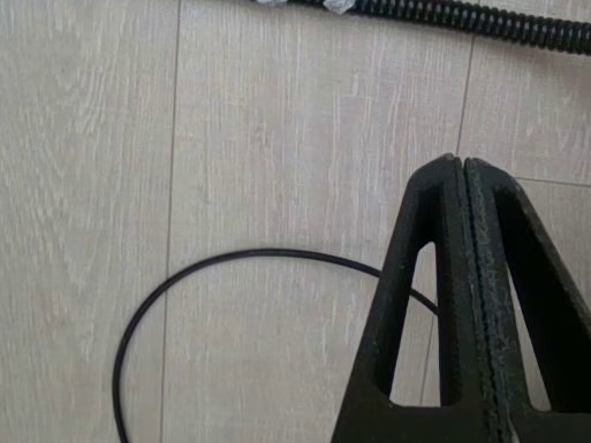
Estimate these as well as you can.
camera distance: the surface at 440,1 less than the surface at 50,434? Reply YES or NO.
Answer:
YES
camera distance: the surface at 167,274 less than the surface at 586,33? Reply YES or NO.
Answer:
NO
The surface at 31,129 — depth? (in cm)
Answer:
56.9 centimetres
